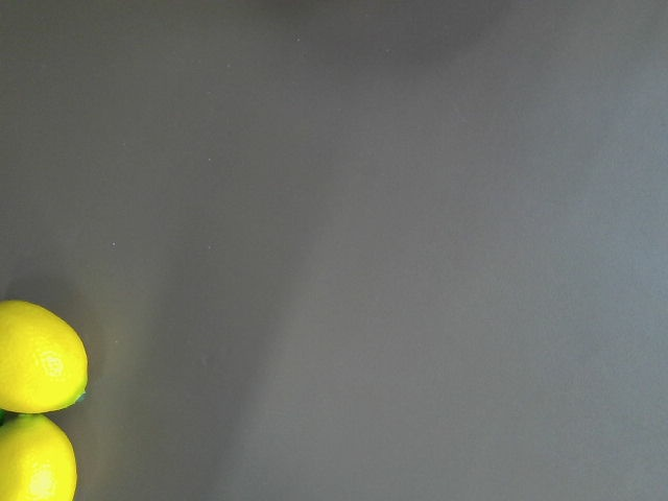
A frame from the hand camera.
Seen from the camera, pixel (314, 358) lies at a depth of 36 centimeters.
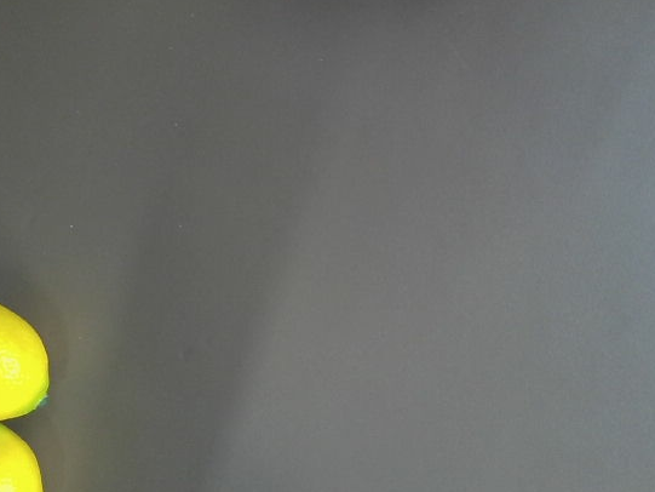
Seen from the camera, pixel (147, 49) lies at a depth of 36 centimeters.
